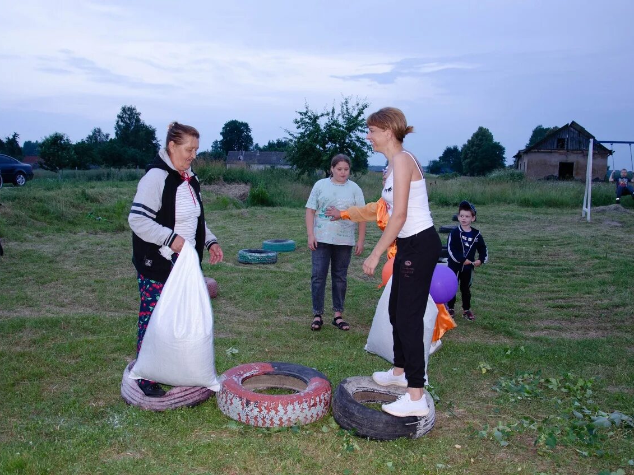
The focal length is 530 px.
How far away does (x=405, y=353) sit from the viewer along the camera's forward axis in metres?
3.33

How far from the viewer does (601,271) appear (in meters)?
8.94

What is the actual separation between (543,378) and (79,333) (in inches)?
178

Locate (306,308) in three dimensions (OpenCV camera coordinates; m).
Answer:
(-0.13, 0.93, 6.89)

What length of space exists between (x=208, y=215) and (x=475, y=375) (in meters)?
12.9

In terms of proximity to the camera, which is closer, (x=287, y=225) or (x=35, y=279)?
(x=35, y=279)

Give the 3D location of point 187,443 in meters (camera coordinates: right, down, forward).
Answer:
(-0.79, 1.25, 3.19)

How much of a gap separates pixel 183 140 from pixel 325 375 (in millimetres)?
2077

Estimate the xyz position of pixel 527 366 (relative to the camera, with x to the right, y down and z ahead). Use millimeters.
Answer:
(1928, 1185, 4826)

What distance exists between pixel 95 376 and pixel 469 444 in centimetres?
296

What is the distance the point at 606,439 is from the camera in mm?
3382

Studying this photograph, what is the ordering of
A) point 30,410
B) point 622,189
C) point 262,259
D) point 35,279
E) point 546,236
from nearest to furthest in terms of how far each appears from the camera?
point 30,410, point 35,279, point 262,259, point 546,236, point 622,189

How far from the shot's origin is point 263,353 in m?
5.10

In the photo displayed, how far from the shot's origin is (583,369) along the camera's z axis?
480 centimetres

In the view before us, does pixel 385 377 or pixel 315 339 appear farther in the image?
pixel 315 339

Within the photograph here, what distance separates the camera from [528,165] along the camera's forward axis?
35.2m

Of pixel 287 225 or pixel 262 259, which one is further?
pixel 287 225

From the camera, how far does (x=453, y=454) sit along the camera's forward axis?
3.18 metres

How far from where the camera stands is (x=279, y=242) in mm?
10810

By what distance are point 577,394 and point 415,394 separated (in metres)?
1.64

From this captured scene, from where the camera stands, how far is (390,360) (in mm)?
4678

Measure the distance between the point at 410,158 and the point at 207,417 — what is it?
218 centimetres

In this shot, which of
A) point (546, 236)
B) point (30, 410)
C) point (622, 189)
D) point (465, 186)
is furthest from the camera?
point (465, 186)
